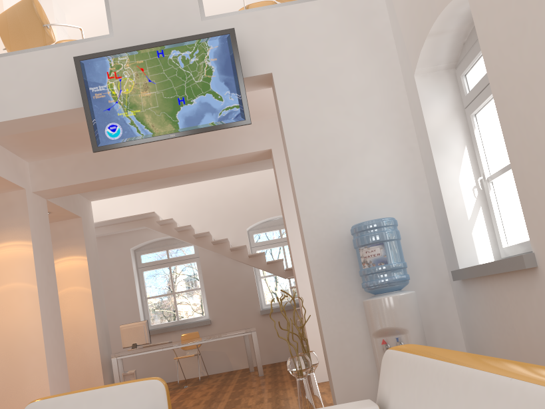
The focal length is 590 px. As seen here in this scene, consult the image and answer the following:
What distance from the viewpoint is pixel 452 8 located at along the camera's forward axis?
407 centimetres

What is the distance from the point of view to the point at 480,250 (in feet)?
15.3

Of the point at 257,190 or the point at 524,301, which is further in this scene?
the point at 257,190

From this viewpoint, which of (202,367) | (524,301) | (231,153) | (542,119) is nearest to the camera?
(542,119)

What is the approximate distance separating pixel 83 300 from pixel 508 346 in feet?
23.2

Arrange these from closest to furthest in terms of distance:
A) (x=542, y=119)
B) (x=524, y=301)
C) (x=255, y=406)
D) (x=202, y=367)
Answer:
1. (x=542, y=119)
2. (x=524, y=301)
3. (x=255, y=406)
4. (x=202, y=367)

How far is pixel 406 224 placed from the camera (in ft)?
16.4

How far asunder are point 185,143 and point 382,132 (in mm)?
3273

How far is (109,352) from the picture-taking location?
9699 millimetres

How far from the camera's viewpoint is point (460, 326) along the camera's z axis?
4.86 meters

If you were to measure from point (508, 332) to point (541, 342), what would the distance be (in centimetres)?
46

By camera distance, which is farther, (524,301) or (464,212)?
(464,212)

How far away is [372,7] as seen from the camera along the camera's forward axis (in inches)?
211

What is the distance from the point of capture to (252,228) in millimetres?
11812

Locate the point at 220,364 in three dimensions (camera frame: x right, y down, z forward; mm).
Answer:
(-976, 3008, 10992)

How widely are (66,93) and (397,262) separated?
3201mm

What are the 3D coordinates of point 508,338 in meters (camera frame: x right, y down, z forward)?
(1.56, 0.88, 3.92)

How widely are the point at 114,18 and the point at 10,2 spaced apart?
0.99 metres

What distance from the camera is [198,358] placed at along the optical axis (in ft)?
33.6

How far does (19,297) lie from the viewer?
7109 millimetres

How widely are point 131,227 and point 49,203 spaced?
8.51 ft

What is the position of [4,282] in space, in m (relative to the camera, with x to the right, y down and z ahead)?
(-3.29, 0.96, 7.14)

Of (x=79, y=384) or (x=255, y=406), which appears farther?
(x=79, y=384)
